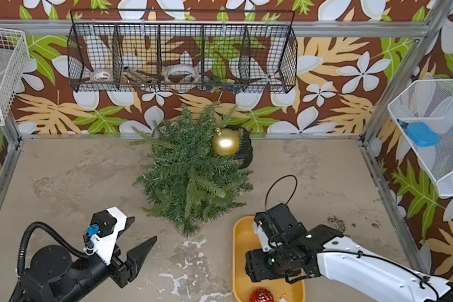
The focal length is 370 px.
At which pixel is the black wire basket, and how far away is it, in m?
(230, 51), 0.991 m
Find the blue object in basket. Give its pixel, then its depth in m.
(419, 132), 0.877 m
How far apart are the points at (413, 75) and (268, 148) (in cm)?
44.6
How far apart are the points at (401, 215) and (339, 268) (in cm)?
66.4
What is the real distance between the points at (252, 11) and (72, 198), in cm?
70.4
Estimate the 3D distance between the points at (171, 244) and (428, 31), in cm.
86.2
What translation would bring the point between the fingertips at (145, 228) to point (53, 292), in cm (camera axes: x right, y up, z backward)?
-12.0, -6.8, 15.5
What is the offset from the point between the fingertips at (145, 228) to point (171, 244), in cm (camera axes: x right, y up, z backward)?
4.6, -8.7, -30.4
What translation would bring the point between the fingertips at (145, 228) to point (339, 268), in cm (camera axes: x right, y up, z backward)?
31.2, -4.7, 10.7
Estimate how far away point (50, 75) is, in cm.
108.9
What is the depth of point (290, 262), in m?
0.655
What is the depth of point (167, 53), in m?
0.993
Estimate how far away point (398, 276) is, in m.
0.507
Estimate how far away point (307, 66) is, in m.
1.068
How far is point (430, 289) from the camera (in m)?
0.473
